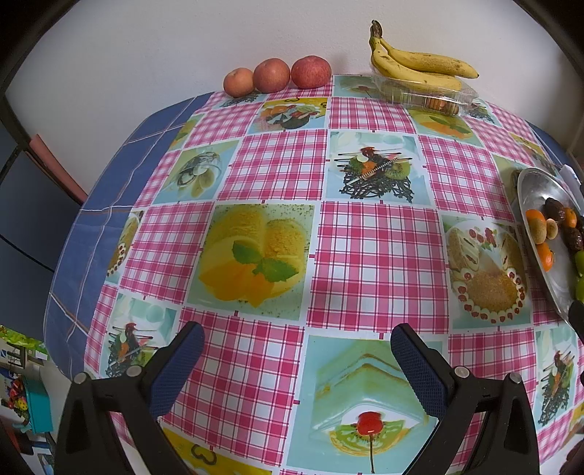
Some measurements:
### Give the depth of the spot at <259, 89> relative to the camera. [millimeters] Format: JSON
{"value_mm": 359}

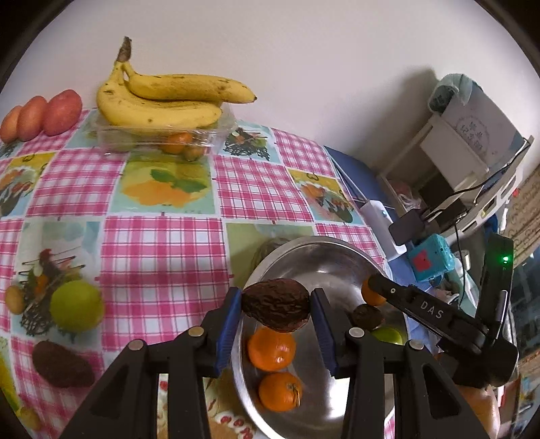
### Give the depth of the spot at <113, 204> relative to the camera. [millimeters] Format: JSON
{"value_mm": 162}

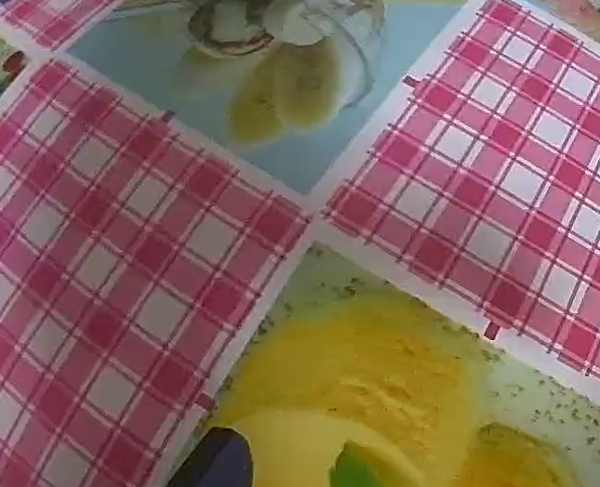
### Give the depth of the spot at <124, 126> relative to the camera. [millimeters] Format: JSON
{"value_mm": 185}

